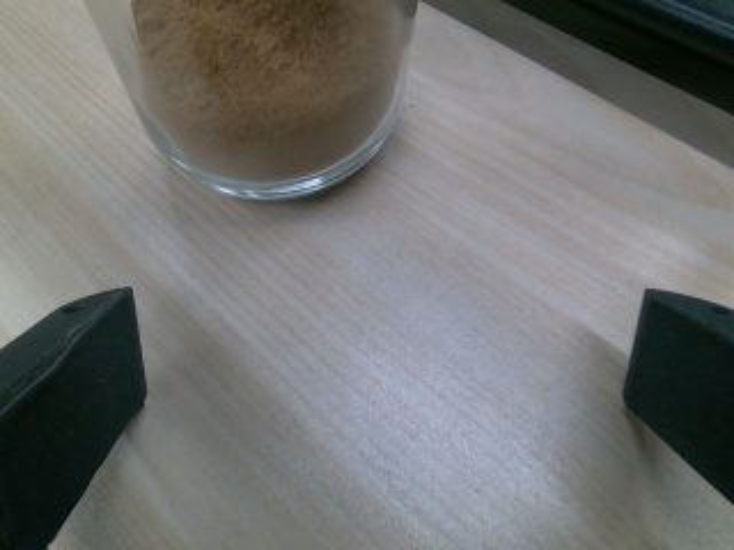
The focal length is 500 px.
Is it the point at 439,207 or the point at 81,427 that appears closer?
the point at 81,427

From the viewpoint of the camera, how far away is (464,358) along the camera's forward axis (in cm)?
13.9

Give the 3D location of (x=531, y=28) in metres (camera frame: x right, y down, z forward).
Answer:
(0.064, -0.097, 0.198)

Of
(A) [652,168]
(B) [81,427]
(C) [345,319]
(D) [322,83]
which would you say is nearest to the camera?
(B) [81,427]

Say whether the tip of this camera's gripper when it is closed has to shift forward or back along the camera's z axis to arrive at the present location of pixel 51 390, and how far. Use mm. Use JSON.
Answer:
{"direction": "back", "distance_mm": 48}

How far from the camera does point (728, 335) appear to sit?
0.081 meters

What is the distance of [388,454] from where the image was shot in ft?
0.416

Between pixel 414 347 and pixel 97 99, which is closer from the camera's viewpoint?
pixel 414 347

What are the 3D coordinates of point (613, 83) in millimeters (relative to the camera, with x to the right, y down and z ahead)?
(89, -70, 186)

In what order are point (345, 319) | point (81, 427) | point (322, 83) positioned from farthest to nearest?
point (345, 319), point (322, 83), point (81, 427)

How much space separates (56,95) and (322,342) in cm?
13.6

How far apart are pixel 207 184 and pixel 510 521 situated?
124mm

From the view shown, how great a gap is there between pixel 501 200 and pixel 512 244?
0.63 inches

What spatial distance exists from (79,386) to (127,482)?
57mm

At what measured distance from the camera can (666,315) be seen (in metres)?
0.092

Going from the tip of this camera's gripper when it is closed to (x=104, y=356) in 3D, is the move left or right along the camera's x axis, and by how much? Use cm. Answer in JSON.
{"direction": "left", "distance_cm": 4.5}

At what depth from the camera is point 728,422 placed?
0.082 m

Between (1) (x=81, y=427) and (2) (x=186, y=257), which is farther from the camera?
(2) (x=186, y=257)

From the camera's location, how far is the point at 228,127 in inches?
4.96

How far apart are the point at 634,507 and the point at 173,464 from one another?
0.376ft

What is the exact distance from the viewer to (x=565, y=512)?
123 mm

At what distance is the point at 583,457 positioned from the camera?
12.9 cm

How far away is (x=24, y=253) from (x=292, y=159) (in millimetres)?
88

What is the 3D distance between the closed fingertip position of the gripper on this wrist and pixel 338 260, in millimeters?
42

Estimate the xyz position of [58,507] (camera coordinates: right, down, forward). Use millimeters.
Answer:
(-44, 33, 68)

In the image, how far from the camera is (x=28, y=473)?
60 millimetres

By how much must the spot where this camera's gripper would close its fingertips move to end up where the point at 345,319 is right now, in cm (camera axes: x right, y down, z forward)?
(-0.9, 0.4, 3.0)
